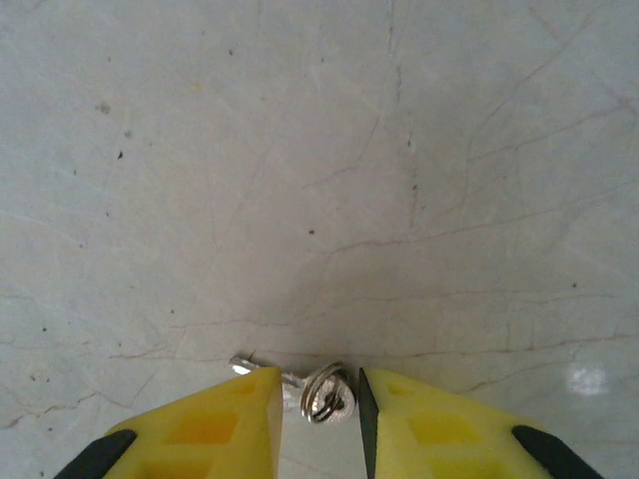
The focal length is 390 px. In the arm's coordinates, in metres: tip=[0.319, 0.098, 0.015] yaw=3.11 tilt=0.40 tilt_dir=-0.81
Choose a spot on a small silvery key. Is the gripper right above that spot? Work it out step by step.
Small silvery key: at (328, 393)
Spot straight below the gripper: (322, 385)
Error right in the picture ≈ 0.002 m
Error up in the picture ≈ -0.002 m
Picture right, in the arm's axes = (cos(yaw), sin(yaw)) = (cos(3.11), sin(3.11)) = (-1.000, 0.032)
Picture up, in the arm's axes = (-sin(yaw), cos(yaw)) = (-0.032, -1.000)
Move = error right * picture right + error up * picture up = 0.002 * (-1.000, 0.032) + (-0.002) * (-0.032, -1.000) = (-0.002, 0.002) m
New position = tip + move = (0.319, 0.098) + (-0.002, 0.002) = (0.317, 0.100) m
Distance to move = sqrt((-0.002)^2 + 0.002^2) = 0.003 m
Lined up (within 0.02 m)? 0.003 < 0.02, so yes
